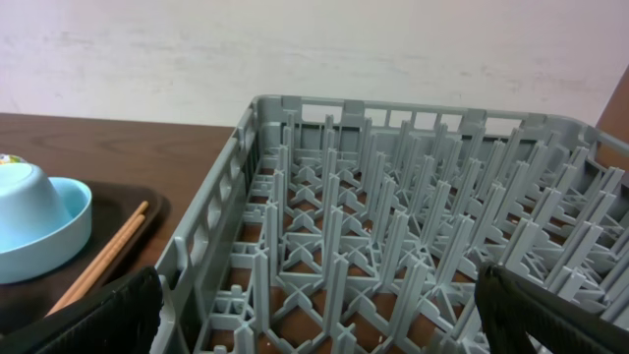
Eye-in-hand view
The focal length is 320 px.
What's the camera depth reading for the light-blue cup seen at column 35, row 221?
27.3 cm

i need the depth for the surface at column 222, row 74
56.0 cm

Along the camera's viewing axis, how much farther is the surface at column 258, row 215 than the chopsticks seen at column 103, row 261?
7.2 cm

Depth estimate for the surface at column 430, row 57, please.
53.8 cm

